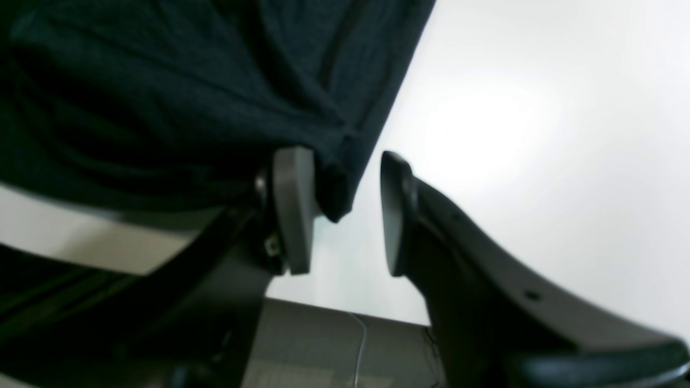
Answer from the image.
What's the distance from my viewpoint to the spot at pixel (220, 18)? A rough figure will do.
About 13 centimeters
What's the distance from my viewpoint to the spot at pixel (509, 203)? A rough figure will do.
About 18 centimeters
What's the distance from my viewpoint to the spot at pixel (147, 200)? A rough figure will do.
About 13 centimeters
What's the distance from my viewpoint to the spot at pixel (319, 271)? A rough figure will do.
About 16 centimeters
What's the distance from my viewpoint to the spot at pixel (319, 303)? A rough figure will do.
About 16 centimeters
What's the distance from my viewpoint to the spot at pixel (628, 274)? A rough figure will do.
About 20 centimeters
